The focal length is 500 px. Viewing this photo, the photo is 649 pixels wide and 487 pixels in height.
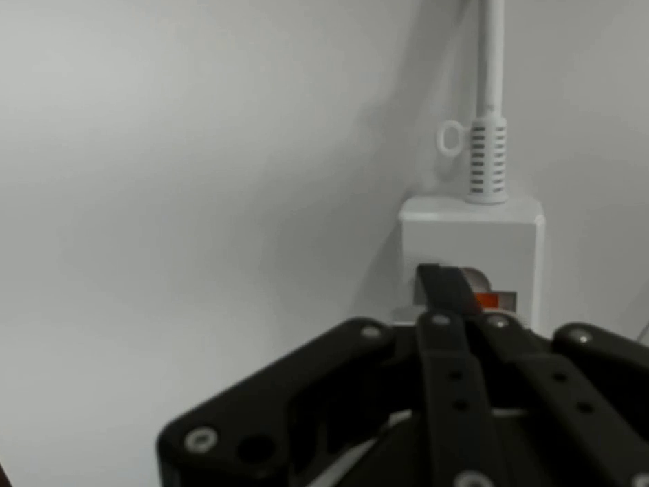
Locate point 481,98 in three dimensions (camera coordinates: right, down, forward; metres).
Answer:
(0.055, -0.050, 0.172)

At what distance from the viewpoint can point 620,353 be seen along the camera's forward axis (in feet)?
0.36

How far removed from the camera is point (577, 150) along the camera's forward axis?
18.1 cm

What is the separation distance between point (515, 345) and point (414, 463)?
0.04 metres

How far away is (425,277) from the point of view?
0.16m

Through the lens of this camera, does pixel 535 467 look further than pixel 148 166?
No

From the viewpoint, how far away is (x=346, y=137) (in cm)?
20.6

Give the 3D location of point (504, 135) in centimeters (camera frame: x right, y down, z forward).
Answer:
(6.2, -3.7, 17.1)

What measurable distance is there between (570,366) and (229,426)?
0.07 m

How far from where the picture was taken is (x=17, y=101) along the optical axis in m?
0.25

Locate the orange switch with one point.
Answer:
[486,300]

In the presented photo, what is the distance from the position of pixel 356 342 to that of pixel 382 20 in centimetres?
13.2

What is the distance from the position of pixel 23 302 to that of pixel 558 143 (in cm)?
27.9

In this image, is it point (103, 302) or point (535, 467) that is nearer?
point (535, 467)

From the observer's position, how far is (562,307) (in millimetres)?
197

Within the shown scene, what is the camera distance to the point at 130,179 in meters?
0.24

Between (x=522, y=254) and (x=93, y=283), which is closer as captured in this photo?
(x=522, y=254)

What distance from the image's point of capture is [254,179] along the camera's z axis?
0.22 metres
